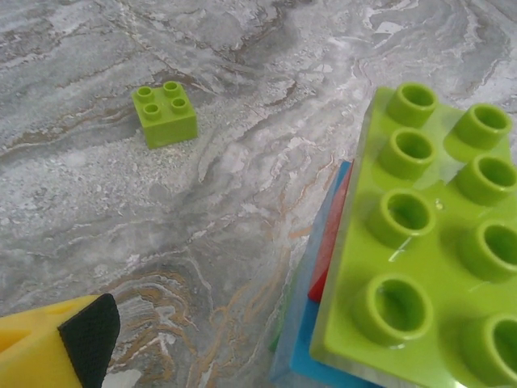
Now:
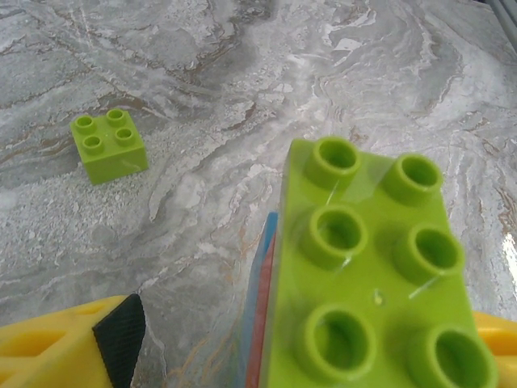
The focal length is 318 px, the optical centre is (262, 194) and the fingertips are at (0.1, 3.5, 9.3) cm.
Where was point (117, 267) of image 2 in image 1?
[171, 219]
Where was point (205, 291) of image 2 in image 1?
[248, 245]
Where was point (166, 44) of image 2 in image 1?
[212, 26]
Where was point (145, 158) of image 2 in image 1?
[196, 126]
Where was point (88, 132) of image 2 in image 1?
[147, 101]
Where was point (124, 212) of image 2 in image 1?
[177, 174]
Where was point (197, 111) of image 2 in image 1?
[241, 88]
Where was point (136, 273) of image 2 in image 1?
[187, 225]
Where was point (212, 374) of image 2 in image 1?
[253, 314]
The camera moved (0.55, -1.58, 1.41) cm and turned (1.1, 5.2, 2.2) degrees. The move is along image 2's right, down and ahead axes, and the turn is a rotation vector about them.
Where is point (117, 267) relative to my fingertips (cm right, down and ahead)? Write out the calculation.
Same point in image 1: (171, 219)
Lens distortion: small
Corrected for the turn = (171, 219) rotated by (-1.1, -5.2, -2.2) degrees = (140, 230)
Disparity in y = 230 − 267 = -37 px
Pixels from centre = 230 − 194 = 36 px
Depth = (focal length × move down − pixels from centre × move ahead) ÷ disparity = (318 × (-1.58) − 36 × 1.41) ÷ (-37) = (-502.44 − 50.76) ÷ (-37) = -553.2 ÷ (-37) = 15.0 cm
Right of the camera = (x − centre x) × depth ÷ focal length = (117 − 262) × 15.0 ÷ 318 = -6.8 cm
Down from the camera = (y − centre y) × depth ÷ focal length = (267 − 194) × 15.0 ÷ 318 = 3.4 cm
From the fingertips = (right, down, depth) − fingertips = (-6.8, 3.4, 15.0) − (0.1, 3.5, 9.3) = (-6.9, -0.1, 5.7) cm
Would closing now pinch that exact spot? no
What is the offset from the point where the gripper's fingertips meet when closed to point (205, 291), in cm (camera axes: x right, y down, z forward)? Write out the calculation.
Same point in image 1: (248, 245)
Lens distortion: small
Corrected for the turn = (248, 245) rotated by (-1.1, -5.2, -2.2) degrees = (221, 253)
Disparity in y = 253 − 291 = -38 px
Pixels from centre = 253 − 194 = 59 px
Depth = (focal length × move down − pixels from centre × move ahead) ÷ disparity = (318 × (-1.58) − 59 × 1.41) ÷ (-38) = (-502.44 − 83.19) ÷ (-38) = -585.63 ÷ (-38) = 15.4 cm
Right of the camera = (x − centre x) × depth ÷ focal length = (205 − 262) × 15.4 ÷ 318 = -2.8 cm
Down from the camera = (y − centre y) × depth ÷ focal length = (291 − 194) × 15.4 ÷ 318 = 4.7 cm
From the fingertips = (right, down, depth) − fingertips = (-2.8, 4.7, 15.4) − (0.1, 3.5, 9.3) = (-2.9, 1.2, 6.1) cm
Would closing now pinch that exact spot? no
